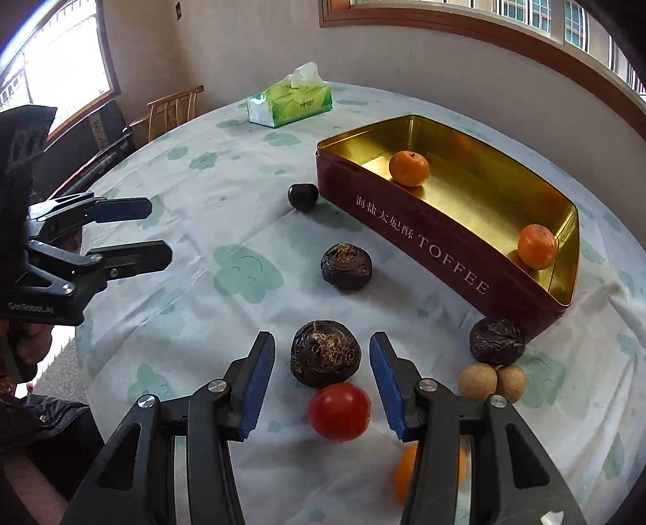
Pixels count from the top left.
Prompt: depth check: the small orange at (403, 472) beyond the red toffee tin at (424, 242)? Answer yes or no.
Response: No.

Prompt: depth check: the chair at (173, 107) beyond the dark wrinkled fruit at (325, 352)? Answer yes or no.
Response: Yes.

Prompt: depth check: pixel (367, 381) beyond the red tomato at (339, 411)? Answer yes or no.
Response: Yes.

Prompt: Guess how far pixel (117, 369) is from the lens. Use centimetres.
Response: About 13.4 centimetres.

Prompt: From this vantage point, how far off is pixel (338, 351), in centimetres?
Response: About 12.1 centimetres.

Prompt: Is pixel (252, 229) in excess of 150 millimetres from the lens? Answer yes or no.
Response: Yes.

